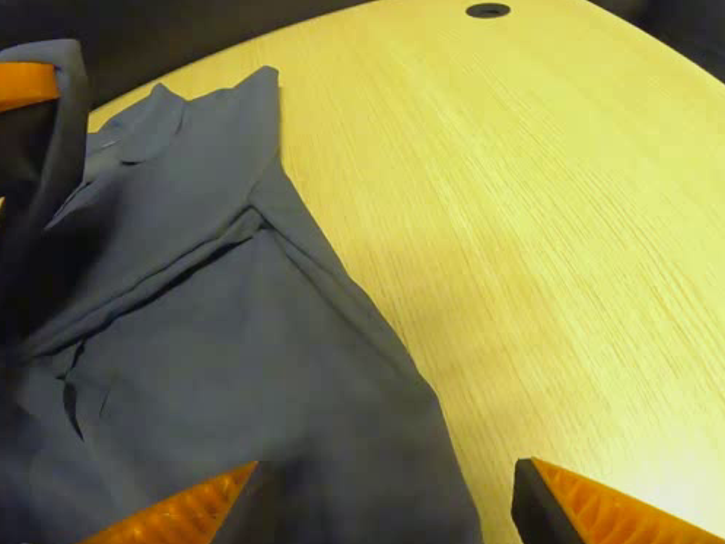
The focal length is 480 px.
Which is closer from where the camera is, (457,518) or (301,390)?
(457,518)

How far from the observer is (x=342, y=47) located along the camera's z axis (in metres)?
0.495

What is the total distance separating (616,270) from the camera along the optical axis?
24.5cm

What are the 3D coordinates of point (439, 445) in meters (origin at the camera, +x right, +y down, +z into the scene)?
(0.036, 0.093, 0.206)

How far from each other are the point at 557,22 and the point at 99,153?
56.4cm

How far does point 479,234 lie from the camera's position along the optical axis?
287 millimetres

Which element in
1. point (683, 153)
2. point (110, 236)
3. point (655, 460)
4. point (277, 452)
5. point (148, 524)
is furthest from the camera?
point (110, 236)

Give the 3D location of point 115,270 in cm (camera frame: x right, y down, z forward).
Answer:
(-19.1, -0.1, 32.8)

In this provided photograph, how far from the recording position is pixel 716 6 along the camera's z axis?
429mm

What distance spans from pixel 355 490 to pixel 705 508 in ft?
0.577

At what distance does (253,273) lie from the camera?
30.7 cm

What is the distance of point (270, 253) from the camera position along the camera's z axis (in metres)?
0.312

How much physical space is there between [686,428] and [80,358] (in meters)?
0.390

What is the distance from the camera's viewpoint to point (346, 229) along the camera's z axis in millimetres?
319

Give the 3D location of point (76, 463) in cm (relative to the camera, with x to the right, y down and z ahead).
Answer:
(-17.7, 13.2, 22.7)

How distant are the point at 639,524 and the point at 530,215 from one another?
0.764 feet

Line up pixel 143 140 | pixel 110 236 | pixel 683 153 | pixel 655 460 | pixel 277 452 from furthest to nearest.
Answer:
pixel 143 140 → pixel 110 236 → pixel 683 153 → pixel 277 452 → pixel 655 460

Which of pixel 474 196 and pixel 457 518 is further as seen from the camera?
pixel 474 196

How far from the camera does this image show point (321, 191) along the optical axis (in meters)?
0.349

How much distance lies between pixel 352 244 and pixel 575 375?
16.9 centimetres

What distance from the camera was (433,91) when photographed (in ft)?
1.300

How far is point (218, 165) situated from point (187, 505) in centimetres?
33.2

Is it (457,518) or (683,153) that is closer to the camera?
(457,518)
